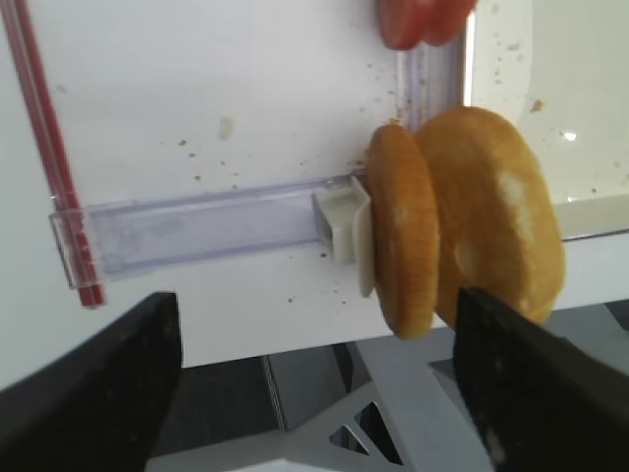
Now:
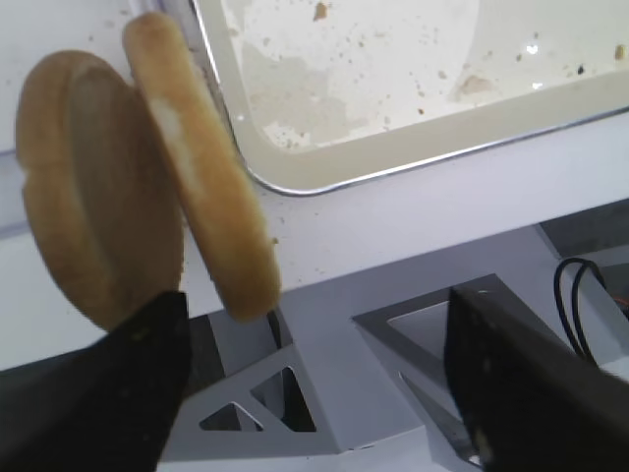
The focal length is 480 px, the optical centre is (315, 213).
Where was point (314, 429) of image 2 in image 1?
[400, 462]
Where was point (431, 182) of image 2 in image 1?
[587, 250]
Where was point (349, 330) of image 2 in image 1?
[426, 375]
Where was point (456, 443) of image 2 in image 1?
out of view
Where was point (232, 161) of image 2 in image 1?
[554, 222]
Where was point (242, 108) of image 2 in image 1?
hidden
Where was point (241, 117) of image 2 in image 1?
hidden
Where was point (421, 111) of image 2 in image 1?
[593, 192]
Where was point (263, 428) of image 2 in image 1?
[370, 452]
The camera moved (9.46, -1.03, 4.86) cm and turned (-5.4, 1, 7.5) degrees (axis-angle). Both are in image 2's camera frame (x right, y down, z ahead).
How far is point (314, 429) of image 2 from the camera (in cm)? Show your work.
In image 1: (400, 462)
Lens distortion: small
Corrected for the turn = (400, 462) rotated by (5.4, -1, -7.5) degrees = (416, 395)
Shift in x = 416 - 314 = 102 px
Pixels from centre = 416 - 315 = 101 px
Depth = (focal length * move right - pixels from centre * move ahead) / shift = (480 * 9.46 - 101 * 4.86) / 102 = (4540.8 - 490.86) / 102 = 4049.94 / 102 = 39.7 cm
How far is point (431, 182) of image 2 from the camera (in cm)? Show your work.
In image 1: (587, 250)
Lens distortion: small
Corrected for the turn = (587, 250) rotated by (5.4, -1, -7.5) degrees = (576, 170)
Shift in x = 576 - 431 = 145 px
Pixels from centre = 576 - 315 = 261 px
Depth = (focal length * move right - pixels from centre * move ahead) / shift = (480 * 9.46 - 261 * 4.86) / 145 = (4540.8 - 1268.46) / 145 = 3272.34 / 145 = 22.6 cm
